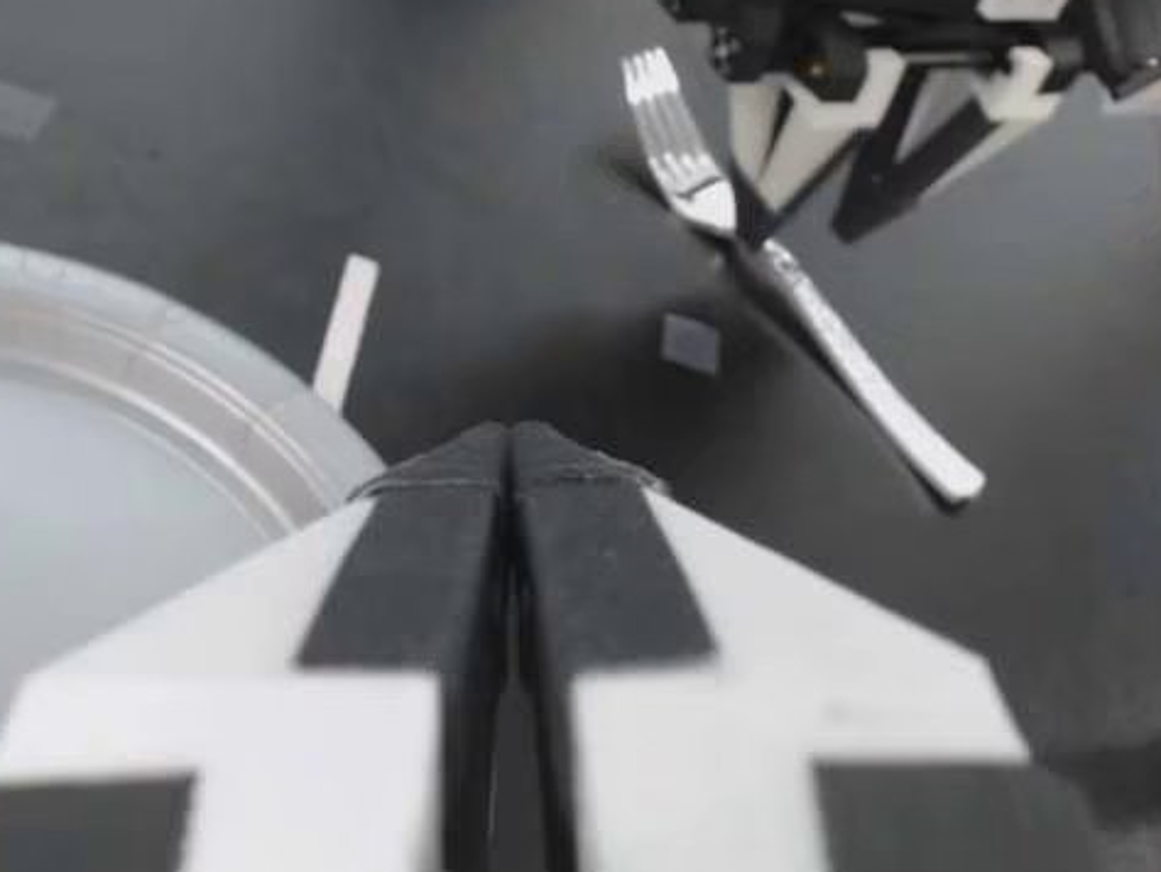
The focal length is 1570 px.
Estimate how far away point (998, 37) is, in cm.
33.0
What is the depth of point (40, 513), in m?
0.33
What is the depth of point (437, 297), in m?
0.39
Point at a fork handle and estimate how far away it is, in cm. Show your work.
Position in the image: (929, 454)
Edges: (764, 261), (972, 499)
Apparent size = sqrt((972 - 764)^2 + (499 - 261)^2) = 316 px
Real size: about 8.6 cm
Depth = focal length * real size / apparent size = 1570 * 8.6 / 316 = 42.7 cm
